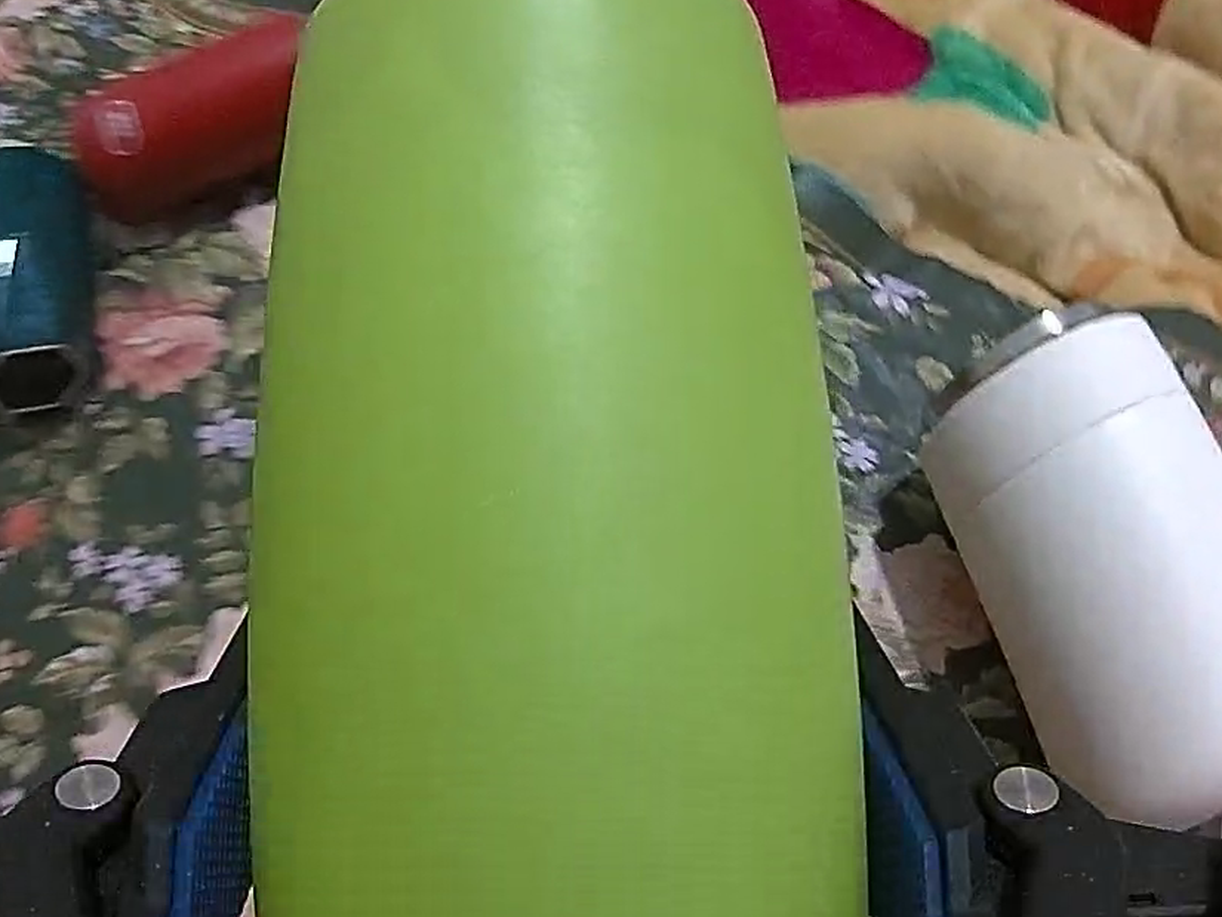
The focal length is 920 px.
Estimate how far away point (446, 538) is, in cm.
7.3
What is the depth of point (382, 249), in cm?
8.2
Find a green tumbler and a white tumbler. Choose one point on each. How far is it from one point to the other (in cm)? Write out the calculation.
Green tumbler: pixel (559, 854), depth ≈ 6.3 cm
White tumbler: pixel (1151, 633), depth ≈ 18.0 cm
Gap in the image plane ≈ 14.8 cm
Depth gap = 18.0 - 6.3 = 11.7 cm
Straight-line distance = √(gap in the image plane² + depth gap²) = √(14.8² + 11.7²) = 18.9 cm
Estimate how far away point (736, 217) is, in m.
0.086
